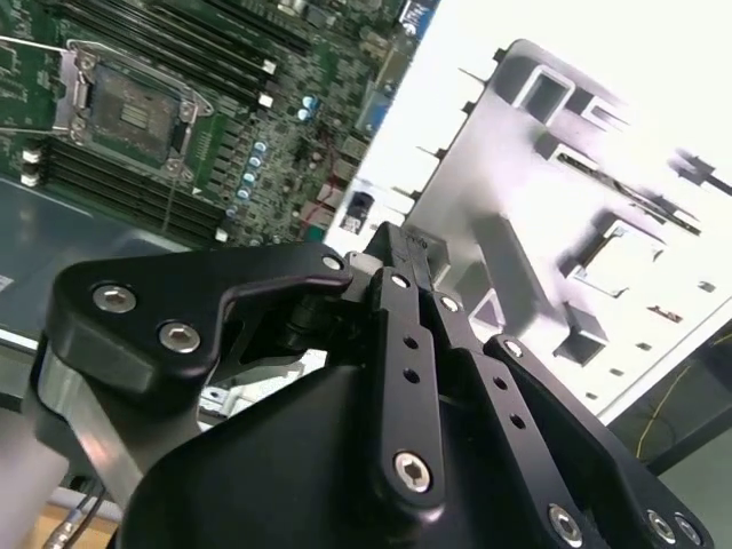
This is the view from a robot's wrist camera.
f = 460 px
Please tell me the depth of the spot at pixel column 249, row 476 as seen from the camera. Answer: Roughly 6 centimeters.
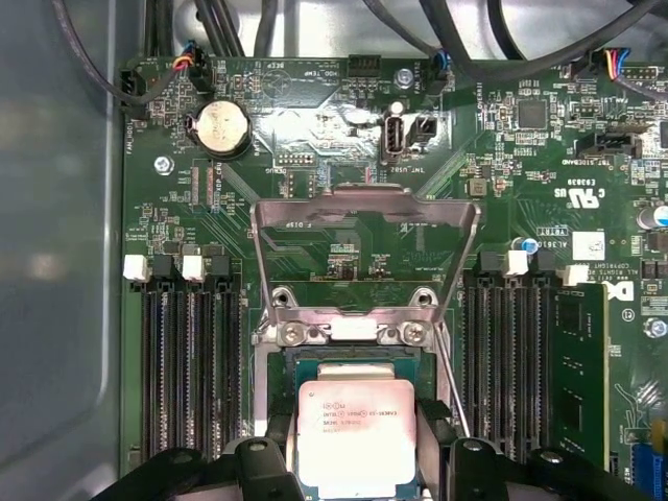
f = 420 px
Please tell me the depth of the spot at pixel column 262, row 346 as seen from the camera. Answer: Roughly 16 centimeters.
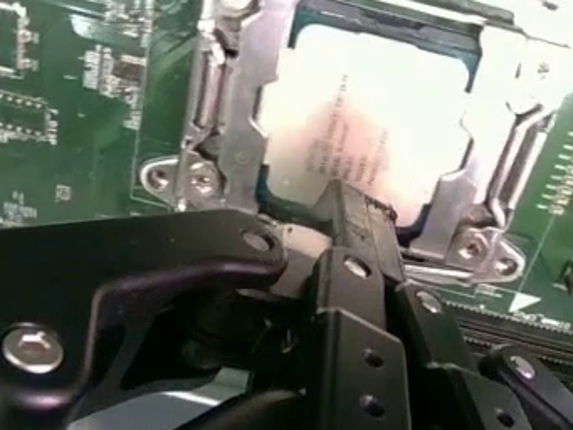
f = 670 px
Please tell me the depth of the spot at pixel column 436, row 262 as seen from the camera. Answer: Roughly 17 centimeters.
